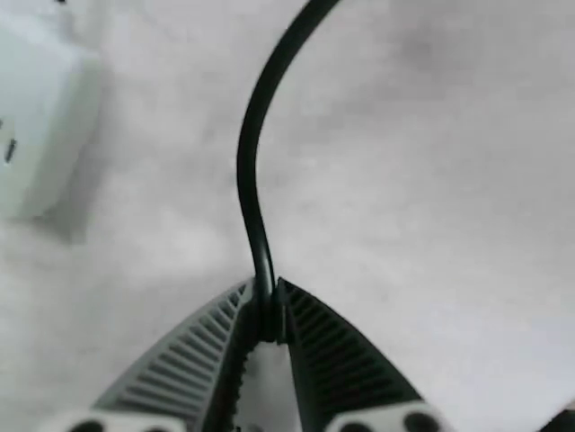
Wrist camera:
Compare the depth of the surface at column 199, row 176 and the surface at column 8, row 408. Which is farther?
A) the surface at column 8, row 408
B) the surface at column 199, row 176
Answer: A)
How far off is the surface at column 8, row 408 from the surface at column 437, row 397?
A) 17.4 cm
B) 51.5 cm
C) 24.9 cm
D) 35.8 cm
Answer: A)
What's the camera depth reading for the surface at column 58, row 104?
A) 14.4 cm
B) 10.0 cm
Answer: B)
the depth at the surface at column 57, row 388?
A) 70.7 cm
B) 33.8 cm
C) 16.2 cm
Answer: C)
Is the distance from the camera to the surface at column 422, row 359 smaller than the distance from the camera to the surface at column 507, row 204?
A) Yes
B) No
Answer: B)
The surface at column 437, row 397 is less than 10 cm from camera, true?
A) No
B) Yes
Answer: A)
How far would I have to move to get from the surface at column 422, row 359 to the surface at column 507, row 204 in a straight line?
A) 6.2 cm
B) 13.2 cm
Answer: A)
